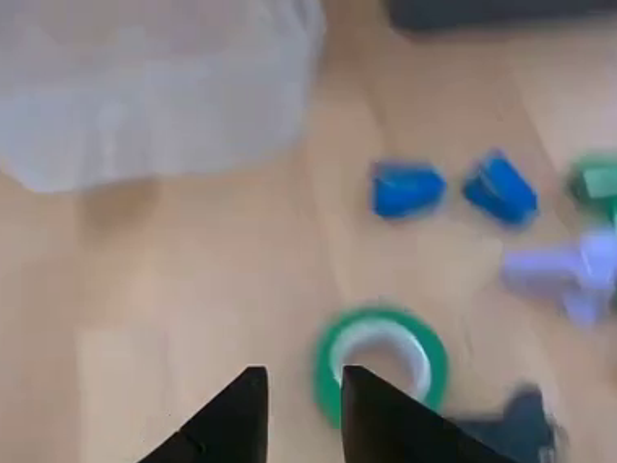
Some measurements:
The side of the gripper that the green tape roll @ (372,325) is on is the right.
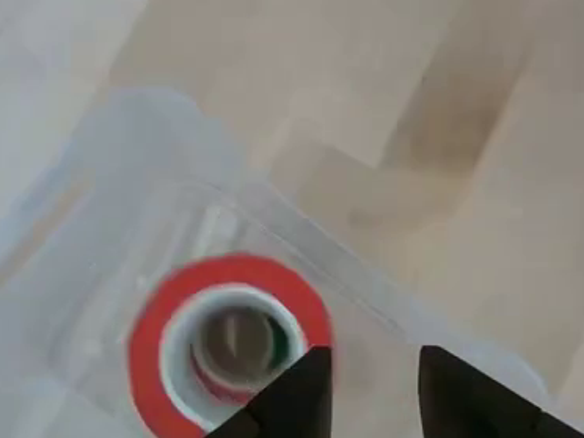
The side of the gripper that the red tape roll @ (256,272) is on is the left.
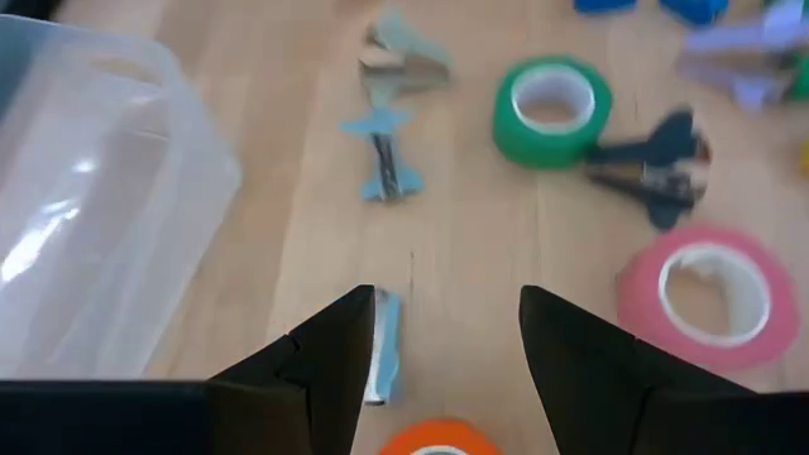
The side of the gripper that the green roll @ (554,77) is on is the right.
